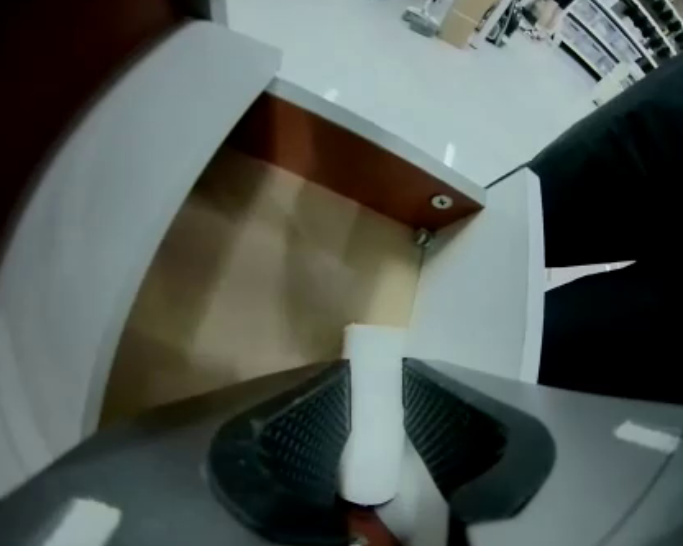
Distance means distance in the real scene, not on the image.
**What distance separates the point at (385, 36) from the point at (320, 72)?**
60.1 centimetres

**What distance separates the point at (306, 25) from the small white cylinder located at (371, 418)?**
171.9 centimetres

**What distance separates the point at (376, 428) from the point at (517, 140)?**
155.3 centimetres

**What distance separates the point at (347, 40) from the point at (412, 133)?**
73.3 centimetres

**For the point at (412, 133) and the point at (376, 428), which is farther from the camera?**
The point at (412, 133)

